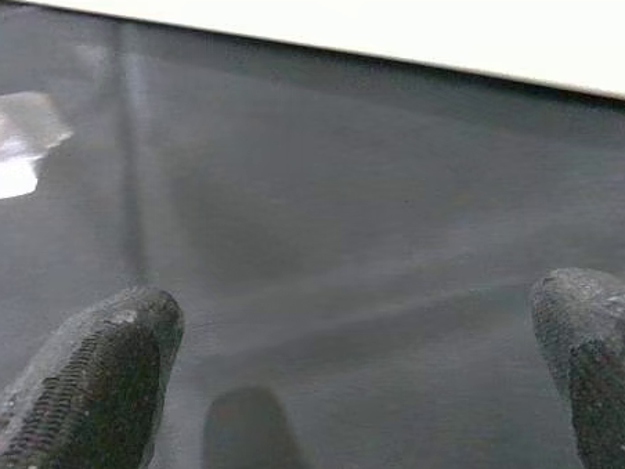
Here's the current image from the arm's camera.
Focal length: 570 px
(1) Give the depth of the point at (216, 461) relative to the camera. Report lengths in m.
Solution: The point at (216, 461) has a depth from the camera of 0.118 m.
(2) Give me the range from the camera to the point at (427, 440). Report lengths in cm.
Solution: Relative to the camera, the point at (427, 440) sits at a depth of 11.6 cm.
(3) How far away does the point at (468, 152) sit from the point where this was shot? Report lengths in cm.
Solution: From where the picture was taken, the point at (468, 152) is about 17.0 cm away.
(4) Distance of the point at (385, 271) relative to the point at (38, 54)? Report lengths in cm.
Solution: A string stretched from the point at (38, 54) to the point at (385, 271) would measure 17.7 cm.
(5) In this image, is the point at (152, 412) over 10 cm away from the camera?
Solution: no
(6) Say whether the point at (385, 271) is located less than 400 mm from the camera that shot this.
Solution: yes
